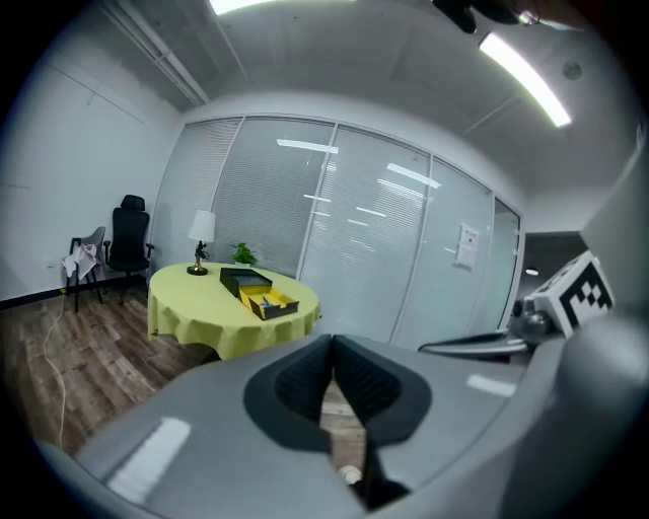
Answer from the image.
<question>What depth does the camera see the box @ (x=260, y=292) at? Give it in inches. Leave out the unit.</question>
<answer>29.9</answer>
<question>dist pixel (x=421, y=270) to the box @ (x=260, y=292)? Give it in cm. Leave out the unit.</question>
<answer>146.4</answer>
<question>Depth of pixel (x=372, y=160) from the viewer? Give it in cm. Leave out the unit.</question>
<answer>134.6</answer>
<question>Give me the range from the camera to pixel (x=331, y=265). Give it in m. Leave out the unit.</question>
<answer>1.408</answer>
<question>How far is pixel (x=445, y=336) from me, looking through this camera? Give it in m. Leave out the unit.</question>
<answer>1.464</answer>
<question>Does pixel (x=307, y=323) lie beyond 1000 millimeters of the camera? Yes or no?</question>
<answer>no</answer>
